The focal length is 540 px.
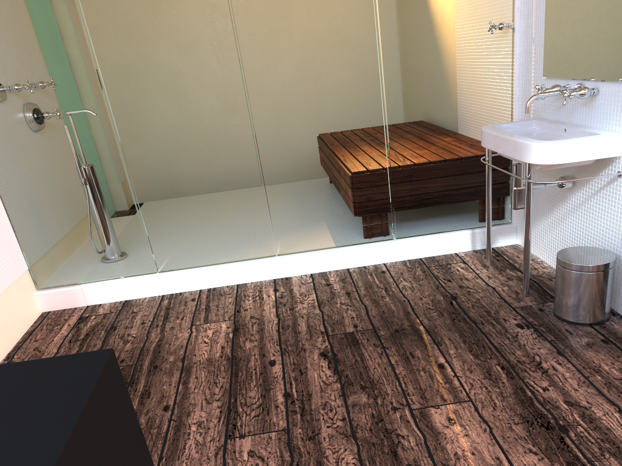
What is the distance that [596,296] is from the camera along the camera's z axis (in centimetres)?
216

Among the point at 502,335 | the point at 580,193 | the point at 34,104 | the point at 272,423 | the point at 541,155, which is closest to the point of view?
the point at 272,423

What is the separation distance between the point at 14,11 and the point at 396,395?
7.88ft

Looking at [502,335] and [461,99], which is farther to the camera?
[461,99]

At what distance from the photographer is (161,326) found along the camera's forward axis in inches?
106

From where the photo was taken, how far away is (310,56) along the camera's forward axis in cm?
268

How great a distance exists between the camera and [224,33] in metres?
2.61

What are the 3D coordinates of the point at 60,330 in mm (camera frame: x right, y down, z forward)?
(-1293, 395, 2778)

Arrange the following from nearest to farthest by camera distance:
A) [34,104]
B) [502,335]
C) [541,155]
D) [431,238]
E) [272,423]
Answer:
[272,423]
[541,155]
[502,335]
[34,104]
[431,238]

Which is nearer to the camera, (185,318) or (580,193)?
(580,193)

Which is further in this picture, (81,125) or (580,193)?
(81,125)

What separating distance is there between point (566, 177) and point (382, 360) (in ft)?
3.90

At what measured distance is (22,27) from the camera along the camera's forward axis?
2505 millimetres

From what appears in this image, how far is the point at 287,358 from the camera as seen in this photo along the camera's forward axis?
226 cm

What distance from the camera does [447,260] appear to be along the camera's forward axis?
3041 mm

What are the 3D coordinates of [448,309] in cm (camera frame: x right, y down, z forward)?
(64, 26, 250)

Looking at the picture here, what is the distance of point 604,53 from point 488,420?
1.46 m

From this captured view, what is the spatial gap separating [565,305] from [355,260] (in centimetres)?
118

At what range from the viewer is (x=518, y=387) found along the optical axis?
1906 millimetres

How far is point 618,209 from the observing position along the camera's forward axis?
2164mm

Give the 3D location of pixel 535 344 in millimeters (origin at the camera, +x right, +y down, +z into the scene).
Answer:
(892, 360, 2140)

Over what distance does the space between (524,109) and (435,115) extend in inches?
18.0

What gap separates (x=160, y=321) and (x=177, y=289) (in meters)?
0.35
